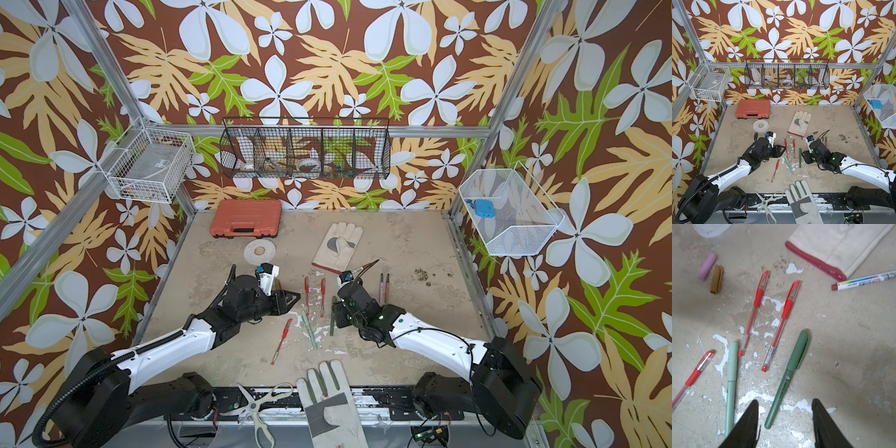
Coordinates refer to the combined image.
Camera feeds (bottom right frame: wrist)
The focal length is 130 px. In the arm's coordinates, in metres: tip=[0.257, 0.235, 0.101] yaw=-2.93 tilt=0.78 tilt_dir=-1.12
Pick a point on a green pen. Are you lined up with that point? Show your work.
Green pen: at (787, 379)
Where the gripper would land if lowered straight down: (797, 391)
Offset right in the image ≈ -0.012 m
Offset up in the image ≈ 0.016 m
Image right, in the arm's axes = (cos(yaw), sin(yaw)) = (cos(-2.93), sin(-2.93)) = (-0.978, -0.210)
Image up, in the arm's axes = (-sin(yaw), cos(yaw)) = (0.210, -0.978)
Move = offset right × image right + offset up × image up = -0.012 × (-0.978, -0.210) + 0.016 × (0.210, -0.978) = (0.015, -0.013) m
New position = tip + move = (0.257, 0.235) + (0.015, -0.013) = (0.272, 0.222) m
Distance to move = √(0.015² + (-0.013)²) = 0.01985 m
Lined up (within 0.02 m)? 0.01985 < 0.02, so yes
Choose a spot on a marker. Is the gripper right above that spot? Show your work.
Marker: at (886, 275)
Where the gripper would land if lowered straight down: (797, 391)
Offset right in the image ≈ 0.133 m
Offset up in the image ≈ 0.145 m
Image right, in the arm's axes = (cos(yaw), sin(yaw)) = (cos(-2.93), sin(-2.93)) = (-0.978, -0.210)
Image up, in the arm's axes = (-sin(yaw), cos(yaw)) = (0.210, -0.978)
Move = offset right × image right + offset up × image up = 0.133 × (-0.978, -0.210) + 0.145 × (0.210, -0.978) = (-0.100, -0.170) m
New position = tip + move = (0.257, 0.235) + (-0.100, -0.170) = (0.157, 0.065) m
Distance to move = √((-0.100)² + (-0.170)²) = 0.197 m
Lined up (within 0.02 m)? 0.197 ≥ 0.02, so no
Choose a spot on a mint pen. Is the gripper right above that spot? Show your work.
Mint pen: at (731, 385)
Where the gripper would land if lowered straight down: (797, 391)
Offset right in the image ≈ -0.100 m
Offset up in the image ≈ 0.008 m
Image right, in the arm's axes = (cos(yaw), sin(yaw)) = (cos(-2.93), sin(-2.93)) = (-0.978, -0.210)
Image up, in the arm's axes = (-sin(yaw), cos(yaw)) = (0.210, -0.978)
Move = offset right × image right + offset up × image up = -0.100 × (-0.978, -0.210) + 0.008 × (0.210, -0.978) = (0.099, 0.013) m
New position = tip + move = (0.257, 0.235) + (0.099, 0.013) = (0.356, 0.248) m
Distance to move = √(0.099² + 0.013²) = 0.100 m
Lined up (within 0.02 m)? 0.100 ≥ 0.02, so no
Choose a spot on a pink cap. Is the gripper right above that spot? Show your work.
Pink cap: at (707, 267)
Where the gripper would land if lowered straight down: (797, 391)
Offset right in the image ≈ -0.177 m
Offset up in the image ≈ 0.224 m
Image right, in the arm's axes = (cos(yaw), sin(yaw)) = (cos(-2.93), sin(-2.93)) = (-0.978, -0.210)
Image up, in the arm's axes = (-sin(yaw), cos(yaw)) = (0.210, -0.978)
Move = offset right × image right + offset up × image up = -0.177 × (-0.978, -0.210) + 0.224 × (0.210, -0.978) = (0.220, -0.182) m
New position = tip + move = (0.257, 0.235) + (0.220, -0.182) = (0.477, 0.053) m
Distance to move = √(0.220² + (-0.182)²) = 0.286 m
Lined up (within 0.02 m)? 0.286 ≥ 0.02, so no
